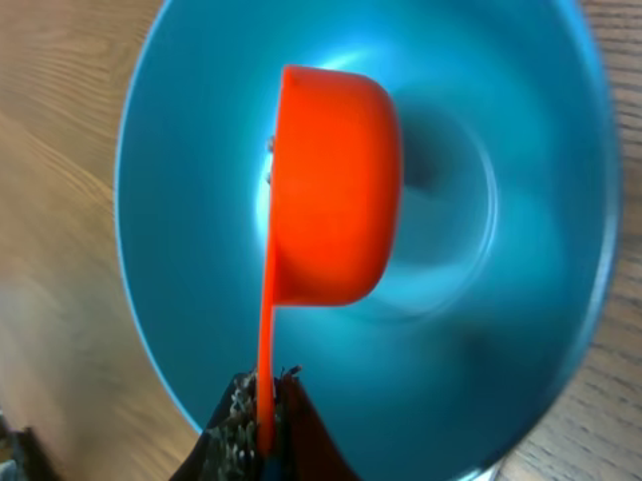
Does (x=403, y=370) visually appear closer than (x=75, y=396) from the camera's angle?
Yes

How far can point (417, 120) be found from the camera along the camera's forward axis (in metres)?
0.169

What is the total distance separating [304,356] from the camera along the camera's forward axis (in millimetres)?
181

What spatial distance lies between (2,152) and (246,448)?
654 millimetres

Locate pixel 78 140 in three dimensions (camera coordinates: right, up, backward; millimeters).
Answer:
(-240, 99, -405)

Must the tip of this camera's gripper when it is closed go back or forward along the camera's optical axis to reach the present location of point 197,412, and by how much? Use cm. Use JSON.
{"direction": "forward", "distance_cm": 5.5}

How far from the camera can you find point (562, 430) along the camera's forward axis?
0.176m

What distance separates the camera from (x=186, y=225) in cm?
19.0

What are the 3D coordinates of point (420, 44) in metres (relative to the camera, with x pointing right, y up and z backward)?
(0.034, 0.069, -0.156)

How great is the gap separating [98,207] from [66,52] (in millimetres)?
171

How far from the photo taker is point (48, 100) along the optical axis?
1.459ft

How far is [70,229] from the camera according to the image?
1.391 ft

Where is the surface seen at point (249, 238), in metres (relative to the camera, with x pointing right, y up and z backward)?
(-0.035, 0.001, -0.207)

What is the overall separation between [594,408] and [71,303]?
17.58 inches

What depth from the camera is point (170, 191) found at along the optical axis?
0.185 m

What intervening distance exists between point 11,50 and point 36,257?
10.52 inches

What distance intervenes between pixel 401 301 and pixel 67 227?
390 mm

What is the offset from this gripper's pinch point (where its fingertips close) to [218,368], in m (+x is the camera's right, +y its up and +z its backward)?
(-0.031, -0.016, -0.074)

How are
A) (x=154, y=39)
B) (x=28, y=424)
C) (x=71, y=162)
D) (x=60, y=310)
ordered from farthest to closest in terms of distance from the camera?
(x=28, y=424), (x=60, y=310), (x=71, y=162), (x=154, y=39)

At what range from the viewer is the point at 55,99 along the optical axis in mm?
433

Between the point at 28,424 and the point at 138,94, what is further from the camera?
the point at 28,424

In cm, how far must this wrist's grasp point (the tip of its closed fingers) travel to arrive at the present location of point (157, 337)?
9.0

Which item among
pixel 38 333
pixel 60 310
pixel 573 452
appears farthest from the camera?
pixel 38 333

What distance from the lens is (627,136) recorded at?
0.160 metres

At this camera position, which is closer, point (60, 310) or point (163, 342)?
point (163, 342)

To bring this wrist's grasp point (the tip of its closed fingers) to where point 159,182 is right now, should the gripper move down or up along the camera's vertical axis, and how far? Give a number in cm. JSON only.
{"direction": "up", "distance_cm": 6.0}

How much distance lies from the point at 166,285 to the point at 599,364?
0.554ft
